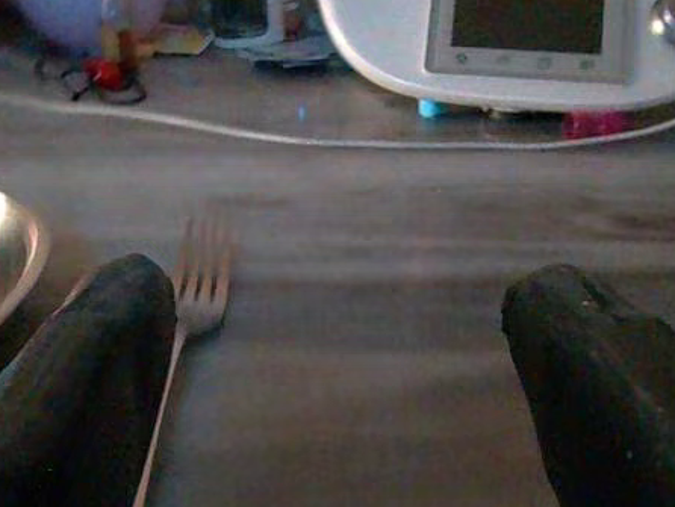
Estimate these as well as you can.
Checking: how far is pixel (430, 229) from pixel (247, 255)?
A: 2 inches
B: 3 inches
B
how far apart pixel (610, 363) and pixel (388, 475)
A: 4 inches
B: 3 inches
A
I want to know how far pixel (339, 500) is from the camera.
A: 2 inches
B: 6 inches
C: 3 inches
D: 12 inches
B
